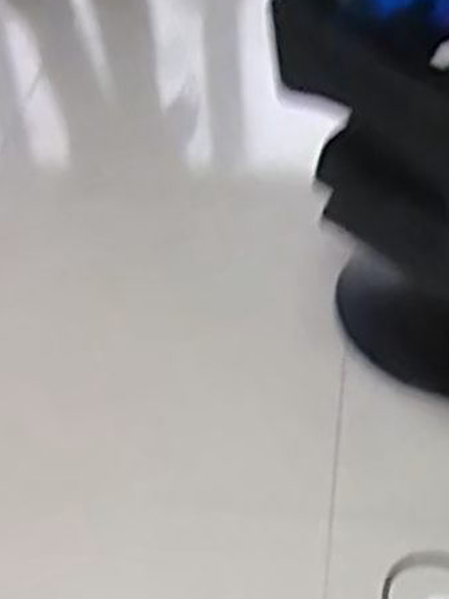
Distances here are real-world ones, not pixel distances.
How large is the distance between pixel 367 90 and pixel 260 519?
672 mm

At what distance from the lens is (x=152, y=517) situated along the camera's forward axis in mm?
1550

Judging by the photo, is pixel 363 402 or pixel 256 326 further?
pixel 256 326

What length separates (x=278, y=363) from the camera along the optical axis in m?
1.71

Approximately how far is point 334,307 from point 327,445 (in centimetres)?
29.7

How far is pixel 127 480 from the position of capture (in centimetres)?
159.6

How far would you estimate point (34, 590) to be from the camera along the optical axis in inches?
58.72

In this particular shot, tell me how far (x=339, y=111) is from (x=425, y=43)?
0.16 m

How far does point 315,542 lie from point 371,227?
46.6cm

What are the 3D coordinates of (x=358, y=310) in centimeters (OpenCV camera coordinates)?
(21.5, 1.7, 160.7)

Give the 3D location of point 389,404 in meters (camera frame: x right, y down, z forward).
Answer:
(0.263, 0.167, 1.588)

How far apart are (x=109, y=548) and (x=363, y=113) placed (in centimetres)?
76.5

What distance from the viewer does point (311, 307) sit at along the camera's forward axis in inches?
70.09

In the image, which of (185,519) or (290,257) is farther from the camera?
(290,257)

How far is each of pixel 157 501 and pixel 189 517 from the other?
0.06m

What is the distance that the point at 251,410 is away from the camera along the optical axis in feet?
5.41

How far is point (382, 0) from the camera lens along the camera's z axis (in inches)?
54.32

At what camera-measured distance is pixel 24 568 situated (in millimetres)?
1522

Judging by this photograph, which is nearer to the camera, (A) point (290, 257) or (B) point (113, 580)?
(B) point (113, 580)

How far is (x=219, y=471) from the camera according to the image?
1584 mm

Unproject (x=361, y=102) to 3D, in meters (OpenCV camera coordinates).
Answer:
(0.211, -0.303, 1.555)
